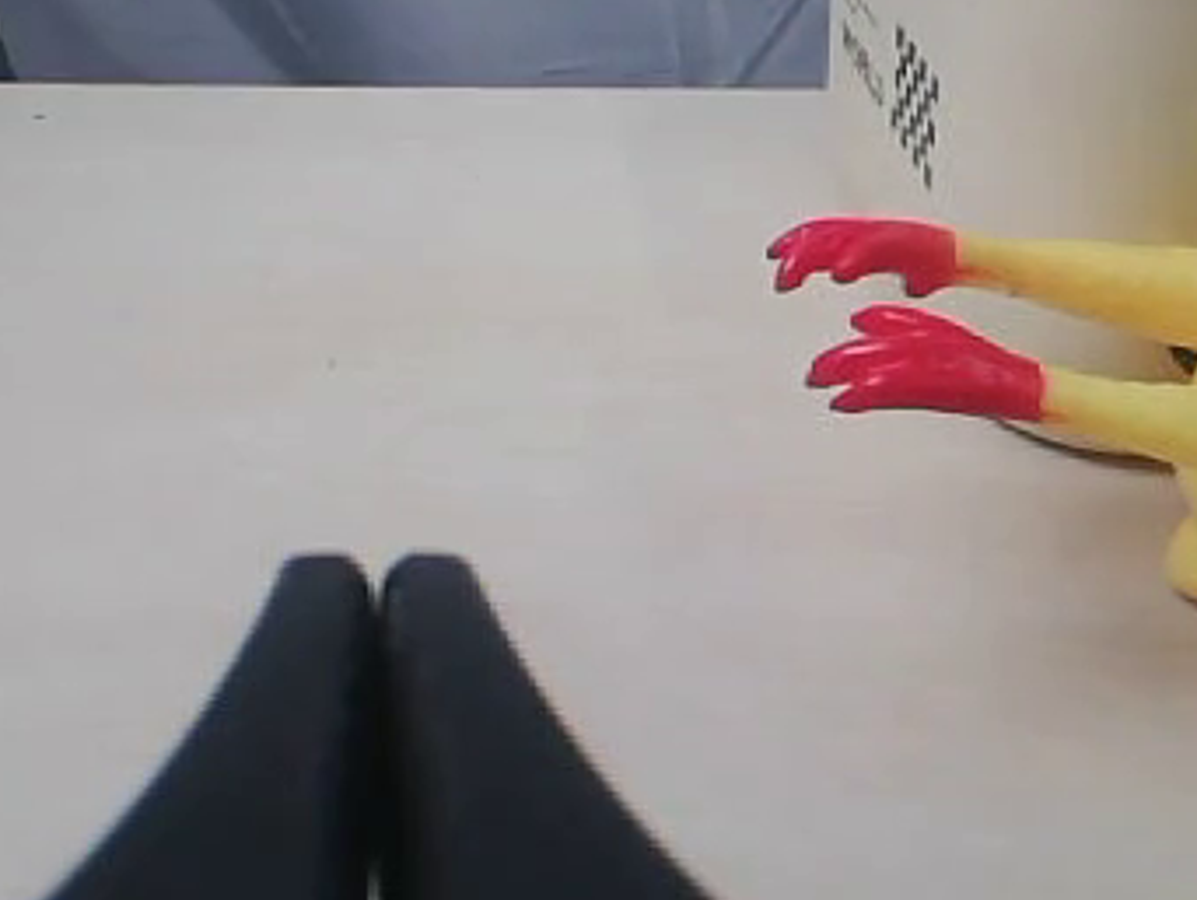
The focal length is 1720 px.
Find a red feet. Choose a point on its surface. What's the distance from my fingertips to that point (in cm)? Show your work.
Where the fingertips would meet: pixel (387, 675), depth ≈ 12.0 cm
Red feet: pixel (915, 362), depth ≈ 35.3 cm
Ahead = object depth - fingertip depth = 35.3 - 12.0 = 23.3 cm
Right of the fingertips ≈ 11.1 cm
Down from the fingertips ≈ -0.2 cm
Straight-line distance = sqrt(ahead^2 + right^2 + down^2) = sqrt(23.3^2 + 11.1^2 + (-0.2)^2) = 25.8 cm
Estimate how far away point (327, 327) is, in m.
0.535
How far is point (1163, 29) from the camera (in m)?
0.401
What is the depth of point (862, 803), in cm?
36.3
